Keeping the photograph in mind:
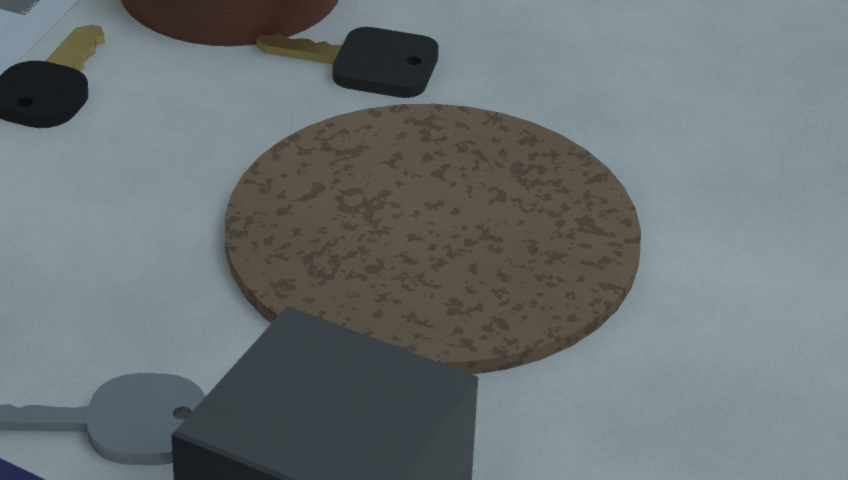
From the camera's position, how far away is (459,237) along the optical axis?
0.52 metres

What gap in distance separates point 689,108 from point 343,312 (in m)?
0.12

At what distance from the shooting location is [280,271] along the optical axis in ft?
1.67

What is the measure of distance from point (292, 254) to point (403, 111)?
0.06m

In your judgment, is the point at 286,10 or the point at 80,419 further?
the point at 286,10

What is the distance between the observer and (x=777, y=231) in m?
0.53

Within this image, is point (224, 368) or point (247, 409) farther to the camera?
point (224, 368)

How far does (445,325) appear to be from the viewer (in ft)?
1.63

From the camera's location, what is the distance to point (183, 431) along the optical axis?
0.41 metres

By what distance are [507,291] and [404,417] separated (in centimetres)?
9.5

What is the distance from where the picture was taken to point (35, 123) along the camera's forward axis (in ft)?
1.82

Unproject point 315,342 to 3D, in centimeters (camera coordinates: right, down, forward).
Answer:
(-2.1, 2.0, 43.2)

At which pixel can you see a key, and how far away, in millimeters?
[50,83], 565 millimeters

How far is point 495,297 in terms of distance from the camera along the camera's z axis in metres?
0.50

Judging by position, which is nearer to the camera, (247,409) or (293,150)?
(247,409)

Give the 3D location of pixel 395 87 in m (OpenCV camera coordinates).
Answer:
(-0.007, -0.039, 0.570)

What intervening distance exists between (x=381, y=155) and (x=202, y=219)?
0.156ft

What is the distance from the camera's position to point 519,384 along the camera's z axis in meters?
0.49
